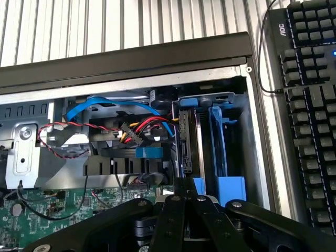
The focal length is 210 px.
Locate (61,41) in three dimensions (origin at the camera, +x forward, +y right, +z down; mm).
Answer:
(439, -229, -186)

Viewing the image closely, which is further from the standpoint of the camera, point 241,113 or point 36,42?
point 36,42

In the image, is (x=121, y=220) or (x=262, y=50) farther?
(x=262, y=50)

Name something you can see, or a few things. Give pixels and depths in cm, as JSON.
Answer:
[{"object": "keyboard", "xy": [310, 95], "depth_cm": 29.6}, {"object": "disk", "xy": [189, 142], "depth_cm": 19.3}]

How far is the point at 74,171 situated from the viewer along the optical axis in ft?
1.178

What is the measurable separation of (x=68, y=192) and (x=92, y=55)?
24.6cm

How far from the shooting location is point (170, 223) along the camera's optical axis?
8.4 centimetres

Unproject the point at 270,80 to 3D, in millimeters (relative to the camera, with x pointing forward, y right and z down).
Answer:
(346, 172, -81)

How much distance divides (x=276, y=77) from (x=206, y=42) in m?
0.211

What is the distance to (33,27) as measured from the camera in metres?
0.460

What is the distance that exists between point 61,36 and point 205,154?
16.50 inches

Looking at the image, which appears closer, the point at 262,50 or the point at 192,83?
the point at 192,83

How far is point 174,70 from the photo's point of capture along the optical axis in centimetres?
18.8

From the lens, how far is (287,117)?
321mm

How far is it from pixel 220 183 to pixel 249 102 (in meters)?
0.073

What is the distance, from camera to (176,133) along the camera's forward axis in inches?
7.86

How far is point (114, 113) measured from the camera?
0.840ft

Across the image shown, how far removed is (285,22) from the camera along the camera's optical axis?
1.122 ft
